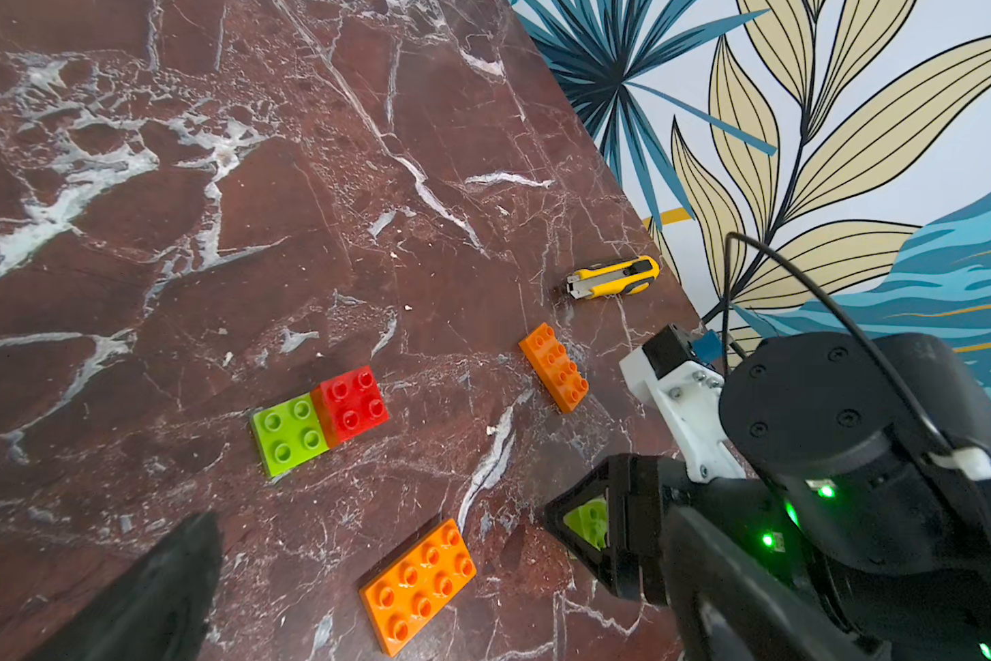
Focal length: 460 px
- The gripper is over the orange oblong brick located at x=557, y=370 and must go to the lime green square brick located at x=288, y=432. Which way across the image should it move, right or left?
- Left
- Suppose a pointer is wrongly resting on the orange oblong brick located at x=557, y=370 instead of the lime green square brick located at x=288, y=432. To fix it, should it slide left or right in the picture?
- Left
